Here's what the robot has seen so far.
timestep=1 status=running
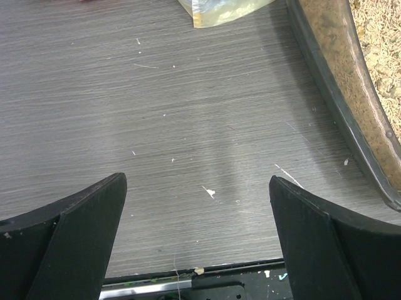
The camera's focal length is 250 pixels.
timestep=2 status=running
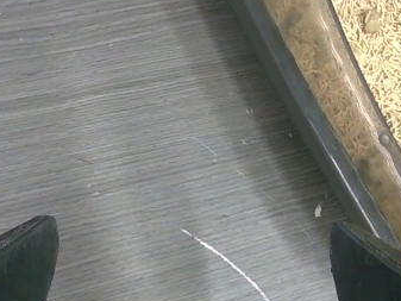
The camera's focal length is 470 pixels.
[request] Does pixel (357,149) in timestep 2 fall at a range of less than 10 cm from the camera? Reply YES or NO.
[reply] NO
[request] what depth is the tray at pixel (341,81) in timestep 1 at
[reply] Close to 27.1 cm.
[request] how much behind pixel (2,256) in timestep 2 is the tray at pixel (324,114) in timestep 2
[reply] I'd say 15.3 cm.
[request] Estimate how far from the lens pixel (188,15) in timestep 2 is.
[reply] I'd say 33.0 cm.
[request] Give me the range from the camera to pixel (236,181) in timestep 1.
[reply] I'd say 33.6 cm.
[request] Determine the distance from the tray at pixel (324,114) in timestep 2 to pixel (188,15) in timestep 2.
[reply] Somewhere around 12.9 cm.
